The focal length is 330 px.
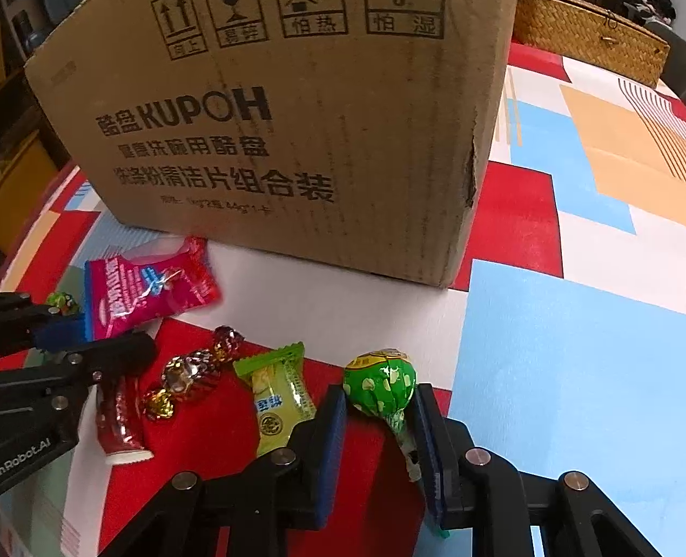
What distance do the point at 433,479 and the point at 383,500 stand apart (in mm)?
54

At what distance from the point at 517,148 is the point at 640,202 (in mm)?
100

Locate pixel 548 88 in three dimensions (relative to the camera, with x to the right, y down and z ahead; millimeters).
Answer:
(197, -198, 248)

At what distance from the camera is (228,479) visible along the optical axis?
0.07m

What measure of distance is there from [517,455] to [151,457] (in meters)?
0.16

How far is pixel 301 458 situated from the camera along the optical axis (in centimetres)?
7.3

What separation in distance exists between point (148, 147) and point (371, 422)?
149mm

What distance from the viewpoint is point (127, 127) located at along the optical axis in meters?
0.11

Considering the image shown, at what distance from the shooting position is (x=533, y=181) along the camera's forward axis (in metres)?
0.18

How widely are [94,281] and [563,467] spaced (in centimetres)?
22.9

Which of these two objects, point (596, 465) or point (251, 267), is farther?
point (251, 267)

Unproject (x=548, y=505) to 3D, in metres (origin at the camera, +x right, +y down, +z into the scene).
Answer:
(0.046, 0.052, 0.052)

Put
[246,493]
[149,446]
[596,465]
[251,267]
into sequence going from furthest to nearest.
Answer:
[251,267], [149,446], [596,465], [246,493]

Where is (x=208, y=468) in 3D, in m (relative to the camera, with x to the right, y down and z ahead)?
(-0.061, 0.079, 0.118)

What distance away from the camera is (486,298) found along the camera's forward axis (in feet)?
0.46

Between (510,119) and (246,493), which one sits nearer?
(246,493)

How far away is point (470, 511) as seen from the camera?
0.06 m

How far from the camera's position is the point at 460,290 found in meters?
0.14

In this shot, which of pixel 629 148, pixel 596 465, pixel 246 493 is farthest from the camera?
pixel 629 148

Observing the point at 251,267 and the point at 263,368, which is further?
the point at 251,267

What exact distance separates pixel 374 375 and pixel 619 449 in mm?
116

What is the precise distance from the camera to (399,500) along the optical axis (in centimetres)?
10.3

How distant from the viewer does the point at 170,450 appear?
124mm
